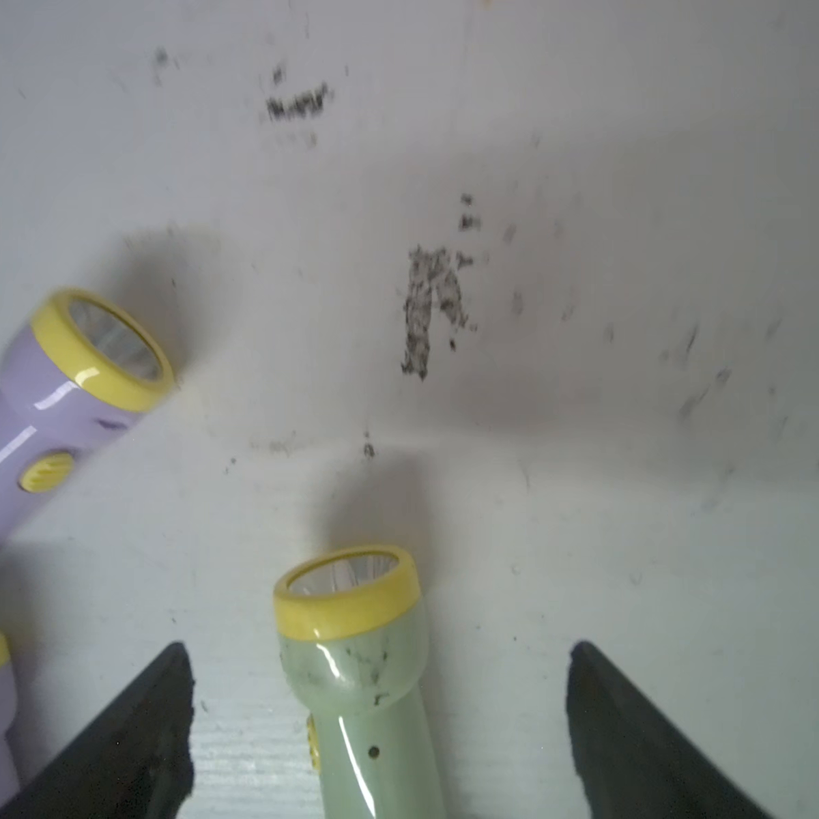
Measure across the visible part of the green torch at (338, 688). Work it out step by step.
True span ≈ 3.7 cm
Edge pixels: (294, 693), (420, 680)
Span in the image = √((420 − 294)² + (693 − 680)²) = 127 px
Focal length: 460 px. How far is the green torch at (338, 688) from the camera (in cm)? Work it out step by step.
Depth = focal length × true span / span in the image = 460 × 3.7 / 127 = 13.4 cm
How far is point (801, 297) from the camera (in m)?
0.158
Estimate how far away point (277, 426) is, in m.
0.175
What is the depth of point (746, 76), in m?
0.164
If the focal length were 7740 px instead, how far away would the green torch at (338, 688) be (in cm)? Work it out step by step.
Depth = focal length × true span / span in the image = 7740 × 3.7 / 127 = 225.5 cm
